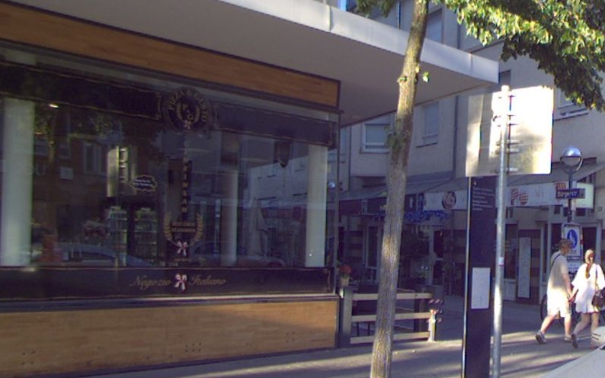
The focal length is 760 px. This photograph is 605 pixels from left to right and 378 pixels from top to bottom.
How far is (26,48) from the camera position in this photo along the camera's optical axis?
8.44m

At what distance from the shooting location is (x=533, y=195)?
1786 centimetres

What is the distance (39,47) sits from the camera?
8.48 metres

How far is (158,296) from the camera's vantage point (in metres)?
9.09

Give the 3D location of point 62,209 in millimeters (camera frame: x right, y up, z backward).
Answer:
(-6126, -591, -21779)

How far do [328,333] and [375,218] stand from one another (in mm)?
19344

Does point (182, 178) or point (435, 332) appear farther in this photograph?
point (182, 178)

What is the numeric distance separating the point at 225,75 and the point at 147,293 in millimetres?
2692

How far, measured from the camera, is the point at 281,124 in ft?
33.3

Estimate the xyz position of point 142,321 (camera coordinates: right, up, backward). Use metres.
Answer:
(-1.75, -1.45, -8.96)

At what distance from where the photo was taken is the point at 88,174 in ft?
61.8

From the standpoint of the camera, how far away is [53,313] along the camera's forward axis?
841 centimetres

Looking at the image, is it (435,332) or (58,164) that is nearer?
(435,332)

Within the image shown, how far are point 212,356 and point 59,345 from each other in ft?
5.75

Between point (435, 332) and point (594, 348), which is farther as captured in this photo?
point (435, 332)

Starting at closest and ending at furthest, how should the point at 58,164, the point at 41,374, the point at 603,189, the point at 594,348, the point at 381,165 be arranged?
1. the point at 594,348
2. the point at 41,374
3. the point at 603,189
4. the point at 58,164
5. the point at 381,165

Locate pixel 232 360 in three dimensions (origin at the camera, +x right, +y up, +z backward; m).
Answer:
(-0.82, -2.00, -9.44)

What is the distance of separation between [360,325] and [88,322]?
14.2 feet

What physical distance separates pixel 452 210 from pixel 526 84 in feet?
56.3

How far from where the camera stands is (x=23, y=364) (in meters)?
8.22

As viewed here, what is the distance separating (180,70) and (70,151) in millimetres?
10082

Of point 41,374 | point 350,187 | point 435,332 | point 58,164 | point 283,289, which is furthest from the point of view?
point 350,187

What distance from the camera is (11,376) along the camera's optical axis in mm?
8105
